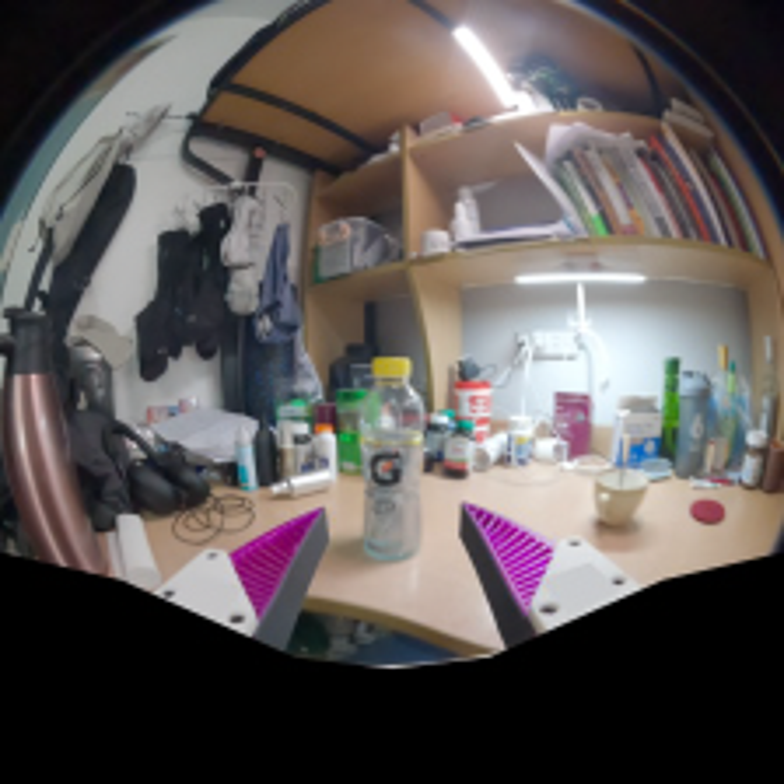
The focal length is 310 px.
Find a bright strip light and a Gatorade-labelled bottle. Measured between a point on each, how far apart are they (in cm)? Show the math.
Bright strip light: at (558, 274), depth ~ 53.8 cm
Gatorade-labelled bottle: at (393, 411), depth ~ 31.6 cm
Gap in the image plane ~ 43.2 cm
Depth gap = 53.8 - 31.6 = 22.2 cm
Distance = sqrt(gap in the image plane**2 + depth gap**2) = sqrt(43.2**2 + 22.2**2) = 48.6 cm
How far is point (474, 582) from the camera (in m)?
0.26
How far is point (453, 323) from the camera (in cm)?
83.9
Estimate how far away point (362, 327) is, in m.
1.10
